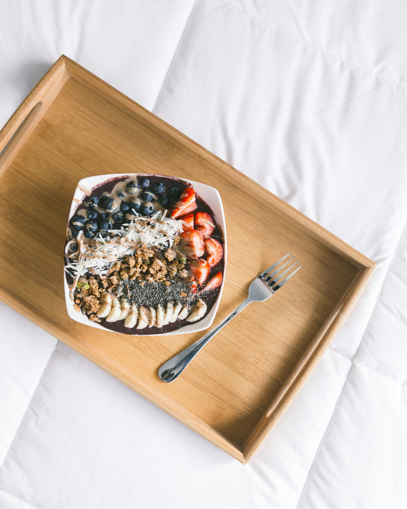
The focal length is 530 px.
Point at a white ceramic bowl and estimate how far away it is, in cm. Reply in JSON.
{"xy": [202, 194], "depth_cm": 53.1}
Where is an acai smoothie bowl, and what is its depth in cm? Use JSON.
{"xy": [145, 254], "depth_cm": 52.5}
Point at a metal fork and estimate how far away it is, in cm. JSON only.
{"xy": [254, 295], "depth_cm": 56.1}
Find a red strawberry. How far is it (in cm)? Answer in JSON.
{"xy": [184, 203], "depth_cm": 52.5}
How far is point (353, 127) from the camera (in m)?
0.613
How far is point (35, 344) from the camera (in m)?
0.588
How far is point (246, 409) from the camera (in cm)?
56.4
